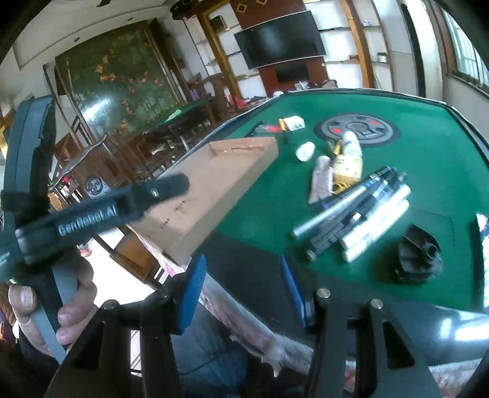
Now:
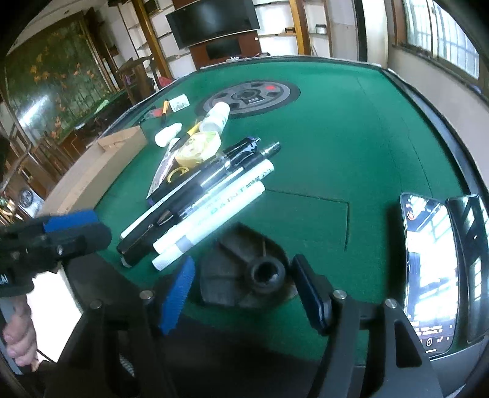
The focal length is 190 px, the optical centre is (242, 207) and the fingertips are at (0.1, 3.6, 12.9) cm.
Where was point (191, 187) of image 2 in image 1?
[367, 197]
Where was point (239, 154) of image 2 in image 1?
[388, 178]
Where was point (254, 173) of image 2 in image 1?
[401, 192]
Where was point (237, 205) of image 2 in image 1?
[396, 215]
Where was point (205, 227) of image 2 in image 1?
[381, 229]
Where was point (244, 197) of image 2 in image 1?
[398, 210]
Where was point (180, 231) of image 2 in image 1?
[364, 230]
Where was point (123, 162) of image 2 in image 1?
[262, 168]
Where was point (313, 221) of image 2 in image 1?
[437, 230]
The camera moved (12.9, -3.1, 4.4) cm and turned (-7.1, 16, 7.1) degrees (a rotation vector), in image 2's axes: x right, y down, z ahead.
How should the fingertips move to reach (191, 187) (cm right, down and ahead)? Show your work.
In image 1: (367, 197)
Lens distortion: too large to triangulate
Depth ≈ 16.4 cm
Right of the camera = (x − centre x) × depth ÷ focal length = (191 − 242) × 16.4 ÷ 190 = -4.4 cm
Down from the camera = (y − centre y) × depth ÷ focal length = (187 − 207) × 16.4 ÷ 190 = -1.7 cm
Offset = (right, down, depth) − fingertips = (-4.4, -1.7, 16.4) − (0.1, 3.6, 12.9) = (-4.5, -5.3, 3.5) cm
Between the fingers? no
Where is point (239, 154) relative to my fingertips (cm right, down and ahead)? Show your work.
In image 1: (388, 178)
Lens distortion: too large to triangulate
Depth ≈ 17.8 cm
Right of the camera = (x − centre x) × depth ÷ focal length = (239 − 242) × 17.8 ÷ 190 = -0.3 cm
Down from the camera = (y − centre y) × depth ÷ focal length = (154 − 207) × 17.8 ÷ 190 = -5.0 cm
Offset = (right, down, depth) − fingertips = (-0.3, -5.0, 17.8) − (0.1, 3.6, 12.9) = (-0.4, -8.6, 4.9) cm
Between the fingers? no
